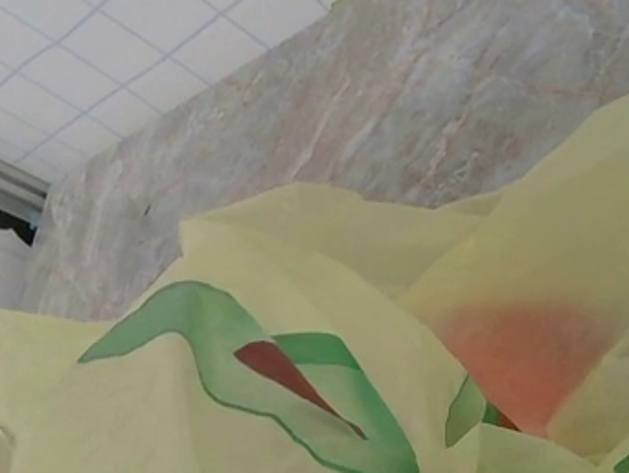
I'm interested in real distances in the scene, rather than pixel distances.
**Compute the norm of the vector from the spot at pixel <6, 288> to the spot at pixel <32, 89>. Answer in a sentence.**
The spot at pixel <6, 288> and the spot at pixel <32, 89> are 26.3 centimeters apart.

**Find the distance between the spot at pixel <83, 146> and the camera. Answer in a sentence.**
The z-distance from the camera to the spot at pixel <83, 146> is 78.1 centimeters.

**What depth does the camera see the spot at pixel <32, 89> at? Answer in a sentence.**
The camera is separated from the spot at pixel <32, 89> by 70.4 centimeters.

